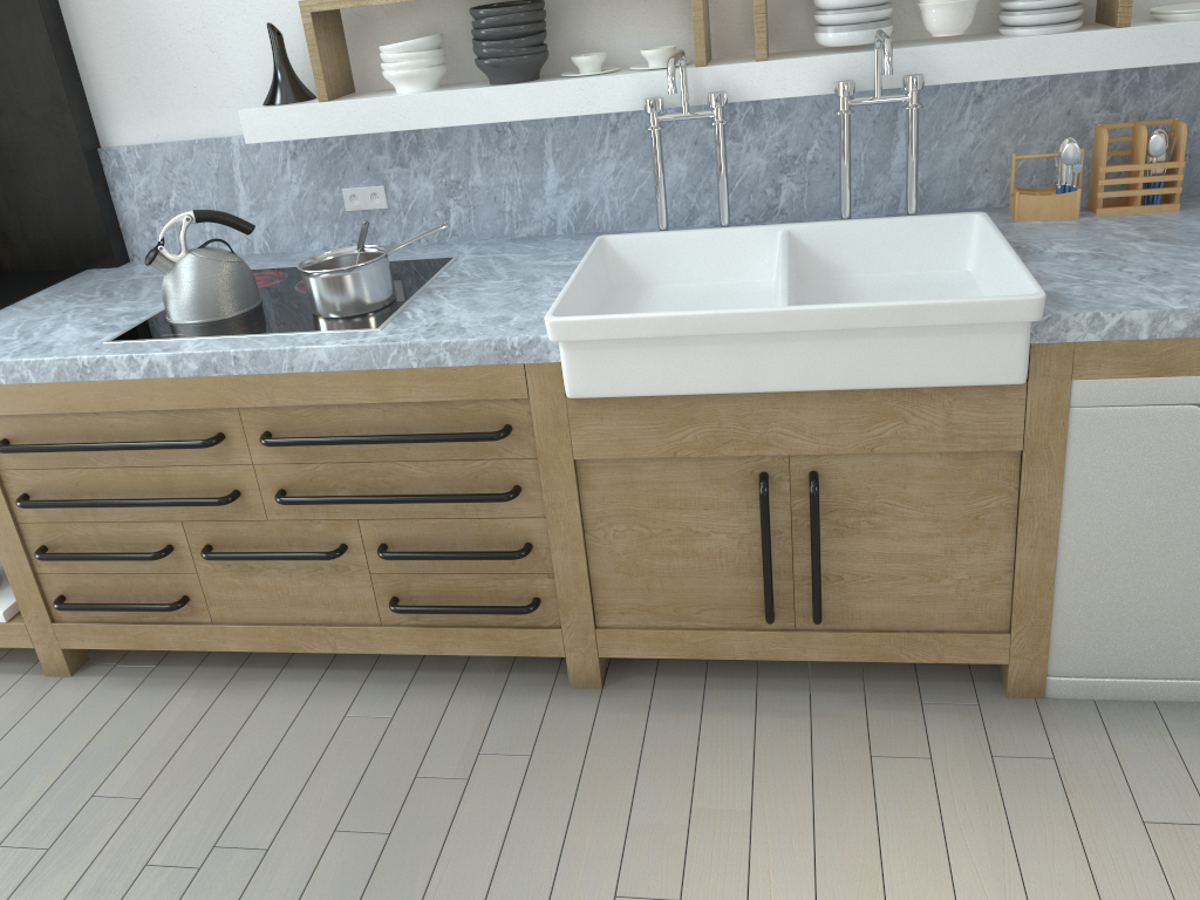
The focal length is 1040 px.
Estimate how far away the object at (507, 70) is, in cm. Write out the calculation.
Endpoints: (475, 62), (548, 55)
Real size: about 20.3 cm
Size in the image = sqrt((548 - 475)^2 + (62 - 55)^2) = 73 px
Depth = focal length * real size / size in the image = 1040 * 20.3 / 73 = 289.2 cm
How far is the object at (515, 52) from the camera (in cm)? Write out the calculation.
Endpoints: (473, 51), (547, 51)
Real size: about 20.3 cm
Size in the image = 547 - 473 = 74 px
Depth = focal length * real size / size in the image = 1040 * 20.3 / 74 = 285.3 cm
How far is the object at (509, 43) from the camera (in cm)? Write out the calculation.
Endpoints: (474, 47), (546, 35)
Real size: about 19.9 cm
Size in the image = sqrt((546 - 474)^2 + (47 - 35)^2) = 73 px
Depth = focal length * real size / size in the image = 1040 * 19.9 / 73 = 283.5 cm
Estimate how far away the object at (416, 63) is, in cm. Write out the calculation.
Endpoints: (381, 68), (444, 60)
Real size: about 17.8 cm
Size in the image = sqrt((444 - 381)^2 + (68 - 60)^2) = 64 px
Depth = focal length * real size / size in the image = 1040 * 17.8 / 64 = 289.2 cm
